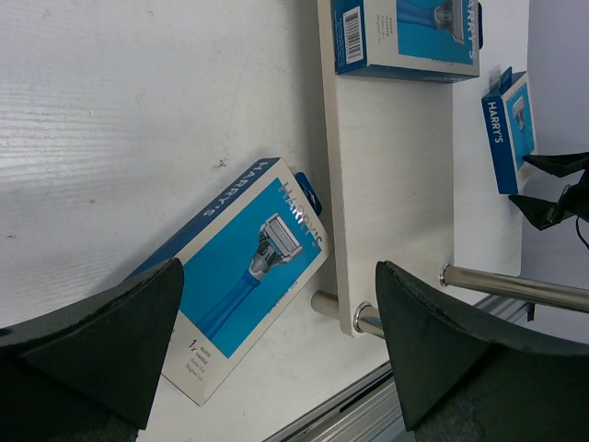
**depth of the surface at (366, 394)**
492mm.

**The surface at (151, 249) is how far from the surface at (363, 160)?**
199mm.

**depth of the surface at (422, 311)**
96mm.

